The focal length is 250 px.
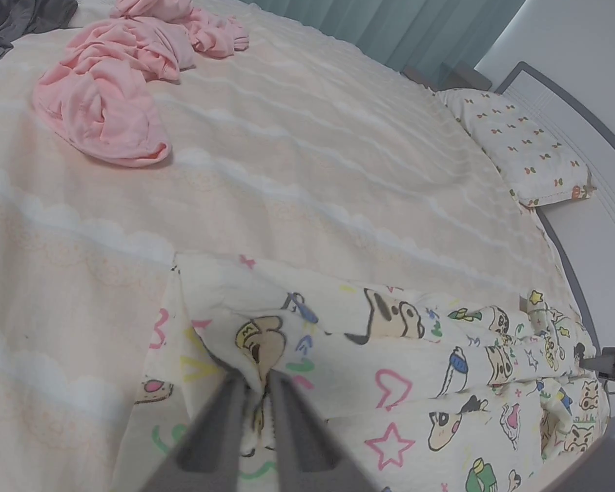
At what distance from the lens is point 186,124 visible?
0.590ft

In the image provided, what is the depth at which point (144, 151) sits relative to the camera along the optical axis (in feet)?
0.455

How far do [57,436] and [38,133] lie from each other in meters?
0.200

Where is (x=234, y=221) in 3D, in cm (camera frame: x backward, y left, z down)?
(-14.9, 4.4, -1.5)

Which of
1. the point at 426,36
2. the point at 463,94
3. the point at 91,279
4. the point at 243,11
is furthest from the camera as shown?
the point at 426,36

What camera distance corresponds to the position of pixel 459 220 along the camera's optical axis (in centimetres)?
31.9

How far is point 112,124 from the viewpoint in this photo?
0.439ft

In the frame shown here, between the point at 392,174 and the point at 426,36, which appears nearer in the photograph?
the point at 392,174

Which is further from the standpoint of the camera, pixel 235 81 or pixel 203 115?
pixel 235 81

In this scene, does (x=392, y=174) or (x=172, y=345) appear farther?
(x=392, y=174)

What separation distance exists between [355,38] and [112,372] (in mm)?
1566

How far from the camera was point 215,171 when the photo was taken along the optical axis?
16.3 cm

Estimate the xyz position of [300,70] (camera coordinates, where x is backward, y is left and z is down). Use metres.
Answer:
(-0.354, 0.001, -0.278)

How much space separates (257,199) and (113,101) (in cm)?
14.1

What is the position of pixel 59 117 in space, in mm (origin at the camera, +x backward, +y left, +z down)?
(-118, 179, -98)

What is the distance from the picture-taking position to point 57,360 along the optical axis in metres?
0.068

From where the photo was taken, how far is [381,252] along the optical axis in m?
0.199

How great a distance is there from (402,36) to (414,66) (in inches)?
9.30

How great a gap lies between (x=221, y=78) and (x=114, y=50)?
127mm

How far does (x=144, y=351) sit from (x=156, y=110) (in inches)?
7.33

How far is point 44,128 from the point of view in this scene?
11.4 centimetres

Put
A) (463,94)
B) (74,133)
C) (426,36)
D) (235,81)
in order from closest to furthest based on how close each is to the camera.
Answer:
(74,133)
(235,81)
(463,94)
(426,36)

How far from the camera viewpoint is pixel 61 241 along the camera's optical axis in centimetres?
9.2
